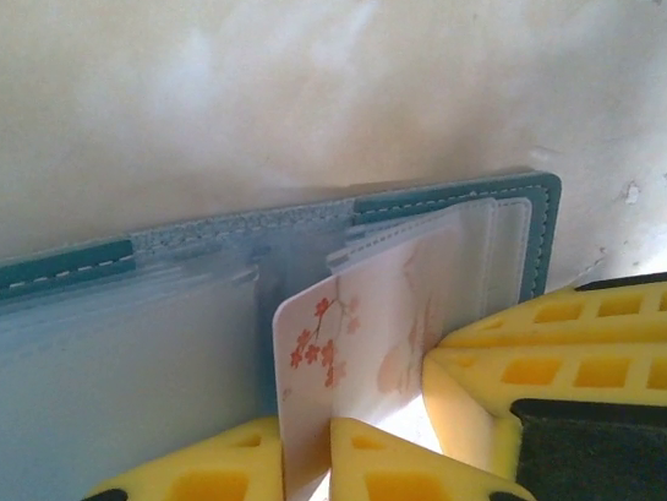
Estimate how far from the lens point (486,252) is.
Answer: The camera is 11.7 centimetres from point (486,252).
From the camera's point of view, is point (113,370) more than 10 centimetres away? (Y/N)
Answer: N.
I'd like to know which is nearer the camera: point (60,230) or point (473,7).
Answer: Point (60,230) is in front.
